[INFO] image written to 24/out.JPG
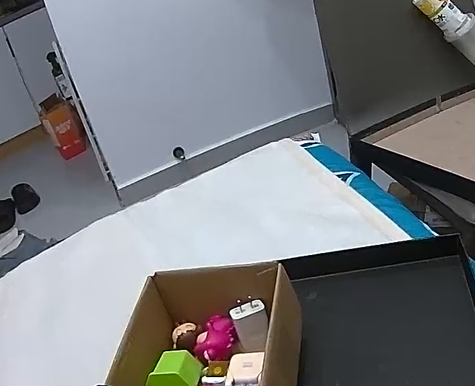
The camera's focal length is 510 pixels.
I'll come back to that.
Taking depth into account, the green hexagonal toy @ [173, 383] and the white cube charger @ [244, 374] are 0.067 m apart.
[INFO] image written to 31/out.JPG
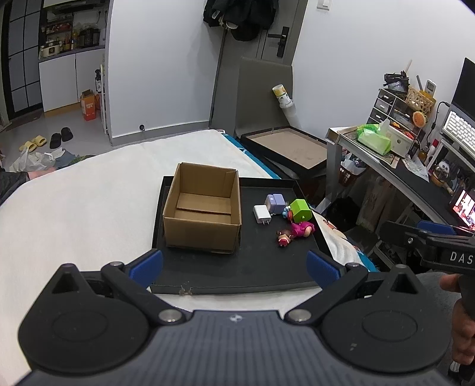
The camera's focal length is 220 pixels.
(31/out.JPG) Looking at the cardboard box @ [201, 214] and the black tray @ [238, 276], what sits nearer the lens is the black tray.
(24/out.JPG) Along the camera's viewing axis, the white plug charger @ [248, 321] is 0.487 m out.
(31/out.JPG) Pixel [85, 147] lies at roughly 1.366 m from the camera.
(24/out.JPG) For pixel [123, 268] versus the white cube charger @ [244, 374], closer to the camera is the white cube charger @ [244, 374].
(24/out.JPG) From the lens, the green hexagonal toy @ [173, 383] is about 0.435 m away.
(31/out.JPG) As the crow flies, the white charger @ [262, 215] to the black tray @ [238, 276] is 0.169 m.
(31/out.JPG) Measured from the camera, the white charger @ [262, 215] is 0.522 m away.
